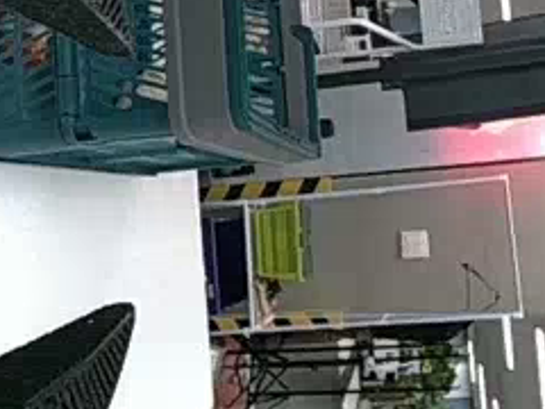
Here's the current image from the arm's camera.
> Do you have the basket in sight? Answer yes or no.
Yes.
